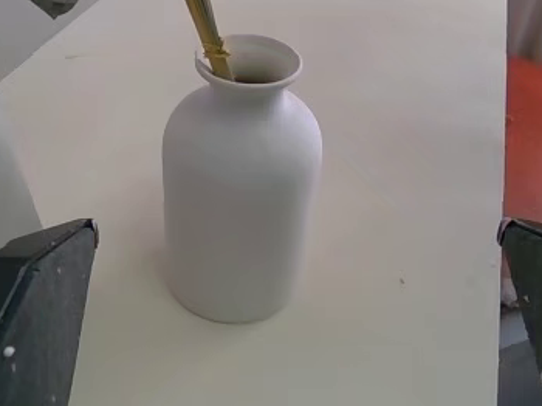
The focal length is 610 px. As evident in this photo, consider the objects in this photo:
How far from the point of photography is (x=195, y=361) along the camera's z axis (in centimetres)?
30.4

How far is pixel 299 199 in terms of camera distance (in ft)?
0.93

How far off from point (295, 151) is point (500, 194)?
209 millimetres

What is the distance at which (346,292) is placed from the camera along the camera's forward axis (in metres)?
0.34

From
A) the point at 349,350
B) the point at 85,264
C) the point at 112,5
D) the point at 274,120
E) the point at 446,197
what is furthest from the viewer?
the point at 112,5

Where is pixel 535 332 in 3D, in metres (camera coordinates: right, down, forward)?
(0.039, 0.019, 0.094)

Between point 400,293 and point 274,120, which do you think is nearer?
point 274,120

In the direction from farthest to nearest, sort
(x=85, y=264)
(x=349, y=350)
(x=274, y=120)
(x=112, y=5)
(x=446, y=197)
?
(x=112, y=5), (x=446, y=197), (x=349, y=350), (x=274, y=120), (x=85, y=264)

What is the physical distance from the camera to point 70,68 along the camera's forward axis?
49.0cm

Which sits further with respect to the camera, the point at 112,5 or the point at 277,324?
the point at 112,5

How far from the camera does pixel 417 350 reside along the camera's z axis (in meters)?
0.32

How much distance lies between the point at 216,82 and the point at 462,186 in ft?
0.77

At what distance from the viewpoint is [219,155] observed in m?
0.26

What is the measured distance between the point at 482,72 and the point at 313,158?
328 millimetres

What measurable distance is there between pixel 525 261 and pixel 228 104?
6.88 inches

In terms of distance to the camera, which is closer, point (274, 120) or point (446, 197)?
point (274, 120)

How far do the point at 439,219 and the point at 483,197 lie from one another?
0.141ft

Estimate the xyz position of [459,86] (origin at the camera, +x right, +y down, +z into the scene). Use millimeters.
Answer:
(158, -99, 522)

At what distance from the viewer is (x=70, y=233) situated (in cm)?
9.0

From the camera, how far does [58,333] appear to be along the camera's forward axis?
8.0cm

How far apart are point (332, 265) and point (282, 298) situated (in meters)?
0.05

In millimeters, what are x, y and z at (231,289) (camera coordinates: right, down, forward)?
(-20, 42, 302)

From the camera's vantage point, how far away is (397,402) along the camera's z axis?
29.6cm
